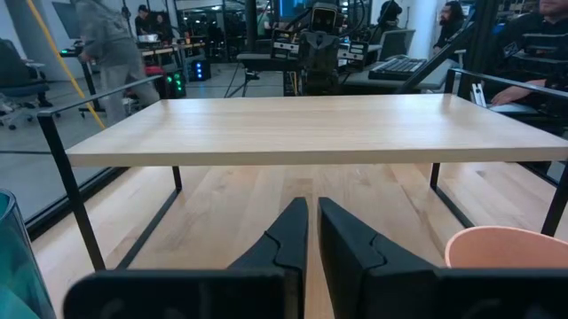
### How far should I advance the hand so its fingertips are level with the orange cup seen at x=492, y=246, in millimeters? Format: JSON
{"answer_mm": 35}

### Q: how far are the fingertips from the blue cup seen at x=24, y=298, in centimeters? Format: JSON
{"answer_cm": 16.0}

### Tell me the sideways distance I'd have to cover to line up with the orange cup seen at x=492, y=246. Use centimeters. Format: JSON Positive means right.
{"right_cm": 10.3}

